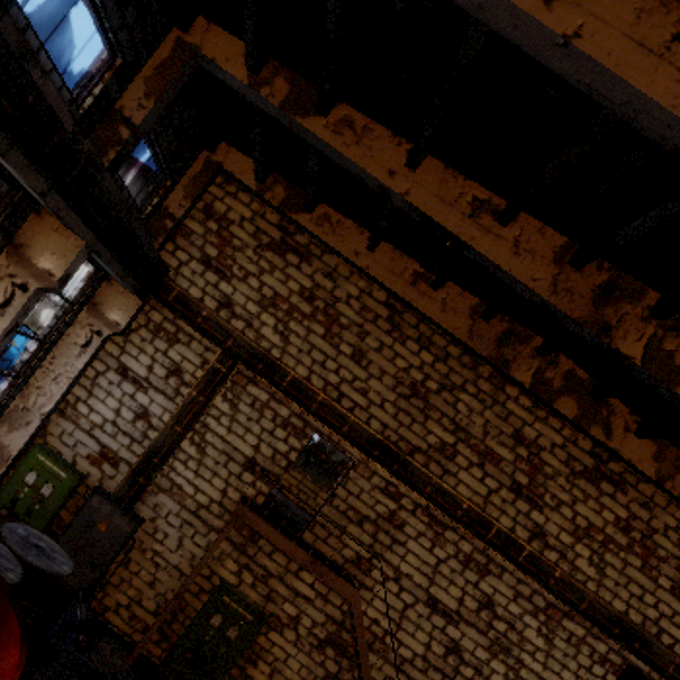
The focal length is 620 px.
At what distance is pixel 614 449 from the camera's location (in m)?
14.7

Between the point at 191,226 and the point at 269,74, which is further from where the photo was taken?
the point at 191,226

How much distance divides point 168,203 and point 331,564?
911cm

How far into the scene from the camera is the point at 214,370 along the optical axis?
47.0 ft

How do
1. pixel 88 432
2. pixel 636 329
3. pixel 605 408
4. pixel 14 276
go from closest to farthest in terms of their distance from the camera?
pixel 14 276 → pixel 636 329 → pixel 88 432 → pixel 605 408

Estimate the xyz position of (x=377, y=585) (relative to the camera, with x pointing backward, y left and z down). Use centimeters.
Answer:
(-1400, -84, 572)

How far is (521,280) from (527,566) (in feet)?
24.1

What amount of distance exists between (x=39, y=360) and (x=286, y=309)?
19.0 feet

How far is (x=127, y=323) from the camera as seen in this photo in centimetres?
1404

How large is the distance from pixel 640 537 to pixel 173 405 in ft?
36.7

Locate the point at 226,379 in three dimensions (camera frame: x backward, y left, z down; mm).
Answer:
(-14340, 2710, 988)

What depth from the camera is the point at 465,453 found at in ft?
48.3

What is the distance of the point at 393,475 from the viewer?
14.4 m

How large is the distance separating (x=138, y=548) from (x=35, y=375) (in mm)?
4669

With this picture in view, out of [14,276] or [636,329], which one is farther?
[636,329]

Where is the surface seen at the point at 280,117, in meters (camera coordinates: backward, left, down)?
(-10.83, 1.06, -3.63)

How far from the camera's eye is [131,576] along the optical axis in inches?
528

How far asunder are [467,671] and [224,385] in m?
8.60

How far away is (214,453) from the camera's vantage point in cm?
1410

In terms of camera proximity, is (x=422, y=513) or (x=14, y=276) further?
(x=422, y=513)

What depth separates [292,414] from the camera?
14445mm

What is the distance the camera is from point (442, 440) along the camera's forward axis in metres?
14.7

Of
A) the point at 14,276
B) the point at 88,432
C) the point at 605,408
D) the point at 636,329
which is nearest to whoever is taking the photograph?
the point at 14,276
